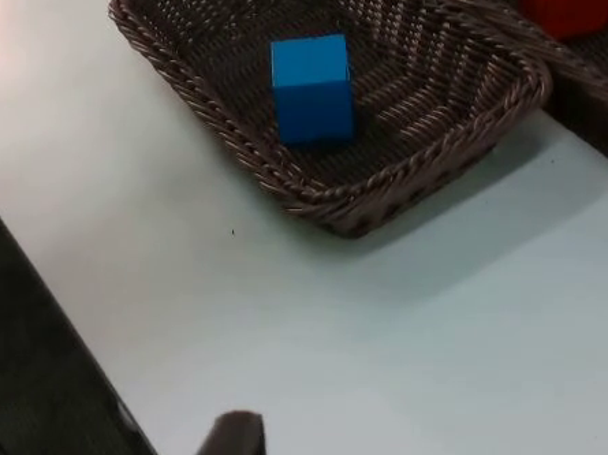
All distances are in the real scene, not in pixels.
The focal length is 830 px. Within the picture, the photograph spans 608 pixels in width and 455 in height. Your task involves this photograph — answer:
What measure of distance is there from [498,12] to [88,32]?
1.100 feet

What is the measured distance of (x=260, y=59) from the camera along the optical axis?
2.067ft

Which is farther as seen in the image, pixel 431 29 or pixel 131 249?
pixel 431 29

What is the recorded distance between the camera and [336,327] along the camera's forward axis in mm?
473

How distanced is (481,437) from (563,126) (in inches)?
9.69

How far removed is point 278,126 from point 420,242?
0.123 meters

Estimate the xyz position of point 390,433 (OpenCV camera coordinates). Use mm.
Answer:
(44, 106, 426)

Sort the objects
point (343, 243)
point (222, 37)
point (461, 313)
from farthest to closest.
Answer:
point (222, 37), point (343, 243), point (461, 313)

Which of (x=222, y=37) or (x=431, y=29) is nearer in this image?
(x=431, y=29)

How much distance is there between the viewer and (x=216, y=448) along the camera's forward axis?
10.1cm

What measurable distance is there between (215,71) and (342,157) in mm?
136

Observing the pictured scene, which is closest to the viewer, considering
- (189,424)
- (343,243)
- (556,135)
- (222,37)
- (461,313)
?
(189,424)

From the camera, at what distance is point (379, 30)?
2.044ft

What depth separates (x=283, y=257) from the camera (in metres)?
0.511

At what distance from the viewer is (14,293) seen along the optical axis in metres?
1.497

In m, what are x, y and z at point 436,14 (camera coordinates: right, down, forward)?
(0.090, -0.145, 0.570)

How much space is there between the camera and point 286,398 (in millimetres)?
444

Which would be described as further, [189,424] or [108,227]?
[108,227]

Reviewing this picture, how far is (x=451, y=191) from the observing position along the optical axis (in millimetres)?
538

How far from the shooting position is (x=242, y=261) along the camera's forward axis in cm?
51.1

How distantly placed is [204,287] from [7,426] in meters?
0.952

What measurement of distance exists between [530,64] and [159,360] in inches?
11.16

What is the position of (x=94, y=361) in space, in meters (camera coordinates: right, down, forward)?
(-0.118, 0.076, 0.470)
